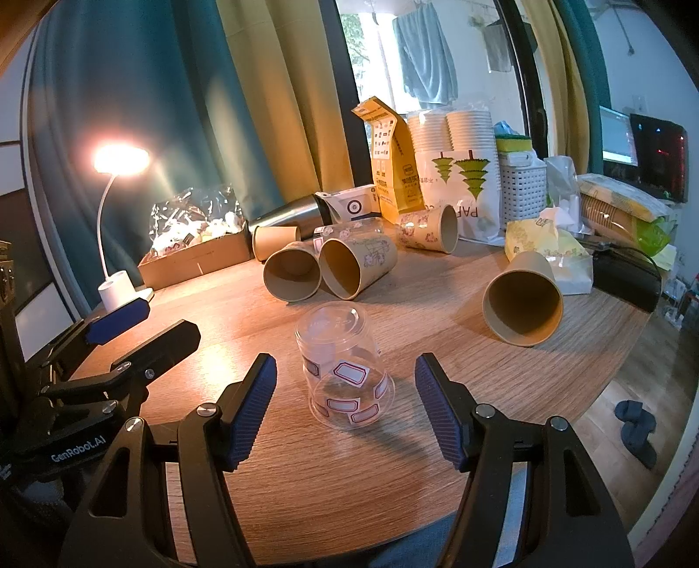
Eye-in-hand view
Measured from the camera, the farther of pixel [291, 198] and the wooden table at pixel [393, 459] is pixel [291, 198].
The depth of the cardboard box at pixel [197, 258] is 48.8 cm.
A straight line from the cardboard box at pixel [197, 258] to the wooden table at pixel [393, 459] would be 50.7 cm long.
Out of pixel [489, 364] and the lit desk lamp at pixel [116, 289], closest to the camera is pixel [489, 364].
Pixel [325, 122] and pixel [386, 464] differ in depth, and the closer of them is pixel [386, 464].
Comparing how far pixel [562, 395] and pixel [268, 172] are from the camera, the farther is pixel [268, 172].
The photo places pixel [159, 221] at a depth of 48.3 cm.
